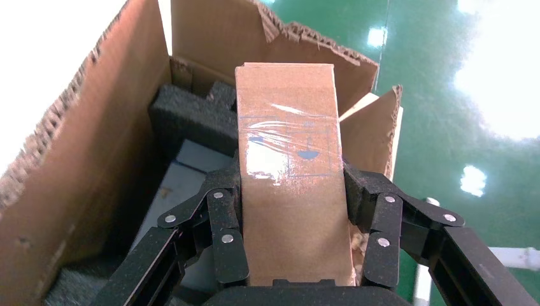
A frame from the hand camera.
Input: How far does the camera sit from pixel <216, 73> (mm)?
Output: 417 millimetres
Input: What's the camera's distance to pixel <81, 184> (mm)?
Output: 289 millimetres
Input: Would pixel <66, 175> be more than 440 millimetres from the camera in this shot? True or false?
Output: false
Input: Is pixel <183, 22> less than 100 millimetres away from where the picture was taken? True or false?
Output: false
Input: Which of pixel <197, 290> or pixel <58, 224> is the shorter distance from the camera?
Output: pixel <58, 224>
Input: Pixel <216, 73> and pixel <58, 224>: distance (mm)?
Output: 273 millimetres
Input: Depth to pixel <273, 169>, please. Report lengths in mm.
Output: 139 millimetres
